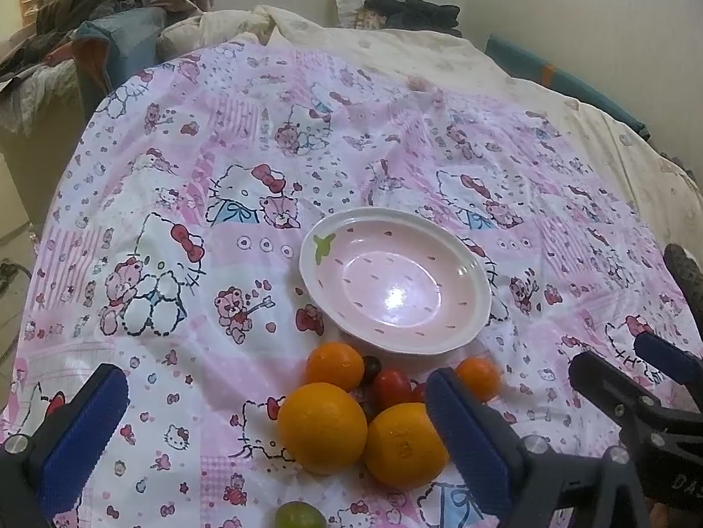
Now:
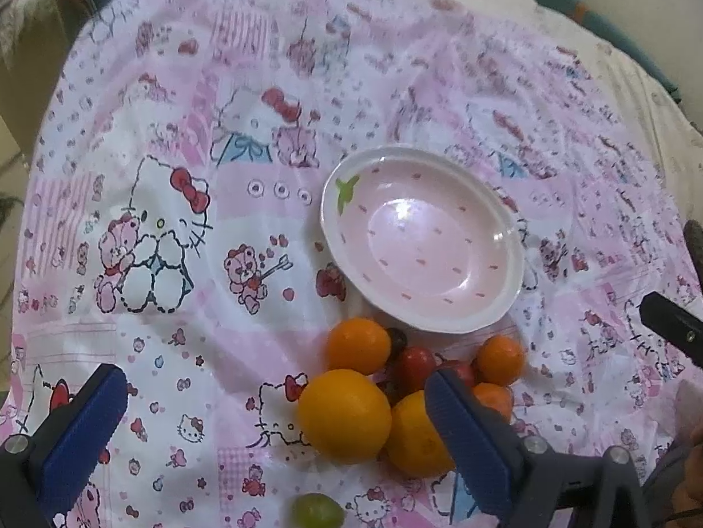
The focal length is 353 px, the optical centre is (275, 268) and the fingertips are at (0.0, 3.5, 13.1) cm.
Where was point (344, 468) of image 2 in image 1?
[326, 482]
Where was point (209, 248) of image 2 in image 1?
[202, 289]
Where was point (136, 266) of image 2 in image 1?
[138, 298]
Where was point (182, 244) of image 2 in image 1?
[179, 281]
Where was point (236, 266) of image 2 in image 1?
[225, 304]
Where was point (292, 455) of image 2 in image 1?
[273, 468]
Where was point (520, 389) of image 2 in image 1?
[500, 409]
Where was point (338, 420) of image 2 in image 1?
[316, 425]
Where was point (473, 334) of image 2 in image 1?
[446, 358]
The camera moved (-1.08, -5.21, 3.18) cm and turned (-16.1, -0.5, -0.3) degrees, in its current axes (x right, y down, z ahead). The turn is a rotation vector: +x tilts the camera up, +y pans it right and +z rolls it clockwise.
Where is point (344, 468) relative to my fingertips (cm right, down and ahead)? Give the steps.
In image 1: (326, 482)
Lens distortion: significant, but it mostly cancels in the depth
Corrected for the turn = (326, 482) rotated by (16.1, 0.5, 0.3) degrees = (322, 364)
Shift in y = 364 - 468 = -104 px
Pixels from centre = 364 - 268 = 96 px
Depth = (focal length × move down - pixels from centre × move ahead) / shift = (353 × (-5.21) - 96 × 3.18) / (-104) = (-1839.13 - 305.28) / (-104) = -2144.41 / (-104) = 20.6 cm
Right of the camera ≈ 4.7 cm
Down from the camera ≈ 13.4 cm
Offset = (right, down, depth) - fingertips = (4.7, 13.4, 20.6) - (0.0, 3.5, 13.1) = (4.7, 9.9, 7.5) cm
Is that point where the fingertips would close? no
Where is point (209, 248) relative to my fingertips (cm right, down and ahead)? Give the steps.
In image 1: (202, 289)
Lens distortion: small
Corrected for the turn = (202, 289) rotated by (16.1, 0.5, 0.3) degrees = (204, 188)
Shift in y = 188 - 248 = -60 px
Pixels from centre = 188 - 268 = -80 px
Depth = (focal length × move down - pixels from centre × move ahead) / shift = (353 × (-5.21) - (-80) × 3.18) / (-60) = (-1839.13 - (-254.4)) / (-60) = -1584.73 / (-60) = 26.4 cm
Right of the camera = (x - centre x) × depth / focal length = (209 - 275) × 26.4 / 353 = -4.9 cm
Down from the camera = (y - centre y) × depth / focal length = (248 - 268) × 26.4 / 353 = -1.5 cm
Offset = (right, down, depth) - fingertips = (-4.9, -1.5, 26.4) - (0.0, 3.5, 13.1) = (-4.9, -5.0, 13.3) cm
Is that point where the fingertips would close? no
